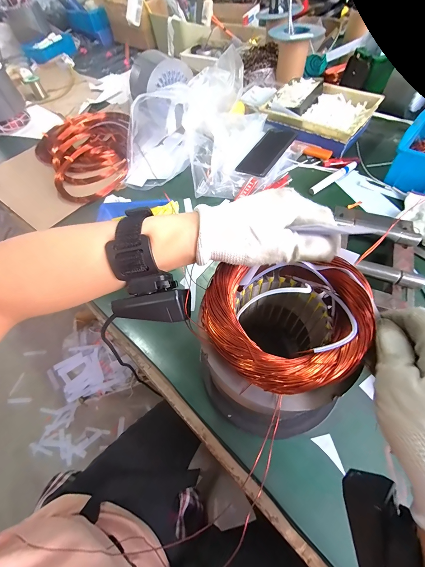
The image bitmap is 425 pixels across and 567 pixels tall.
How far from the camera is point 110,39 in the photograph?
1.27 meters

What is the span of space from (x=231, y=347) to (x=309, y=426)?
0.21 m

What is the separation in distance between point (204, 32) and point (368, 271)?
1258 mm

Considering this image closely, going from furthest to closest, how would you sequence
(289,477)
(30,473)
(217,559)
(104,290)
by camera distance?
1. (30,473)
2. (217,559)
3. (289,477)
4. (104,290)

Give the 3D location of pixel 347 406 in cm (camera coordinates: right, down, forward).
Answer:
(17.7, 16.1, 31.8)

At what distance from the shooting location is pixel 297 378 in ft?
0.56

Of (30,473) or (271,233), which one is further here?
(30,473)

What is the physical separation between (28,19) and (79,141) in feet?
4.01

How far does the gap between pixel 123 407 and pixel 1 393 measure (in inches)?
23.49

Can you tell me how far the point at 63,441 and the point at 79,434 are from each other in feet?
0.21

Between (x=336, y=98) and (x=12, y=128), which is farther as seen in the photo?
(x=12, y=128)

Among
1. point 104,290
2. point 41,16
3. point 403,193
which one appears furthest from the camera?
point 41,16

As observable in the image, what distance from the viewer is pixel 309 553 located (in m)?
0.26

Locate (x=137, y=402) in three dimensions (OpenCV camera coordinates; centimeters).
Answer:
(-35.1, 55.5, 113.4)

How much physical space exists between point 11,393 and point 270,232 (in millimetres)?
1501

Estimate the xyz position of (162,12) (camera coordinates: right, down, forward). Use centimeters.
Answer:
(-22.9, -125.0, 112.1)

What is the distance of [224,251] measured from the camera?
0.19m

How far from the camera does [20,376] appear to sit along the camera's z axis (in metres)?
1.17

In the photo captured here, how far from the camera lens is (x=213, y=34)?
1.05 metres

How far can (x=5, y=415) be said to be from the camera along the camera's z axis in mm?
1112

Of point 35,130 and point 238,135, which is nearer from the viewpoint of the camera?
point 238,135

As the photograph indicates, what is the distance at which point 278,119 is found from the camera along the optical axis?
0.61 meters

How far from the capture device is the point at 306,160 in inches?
23.97
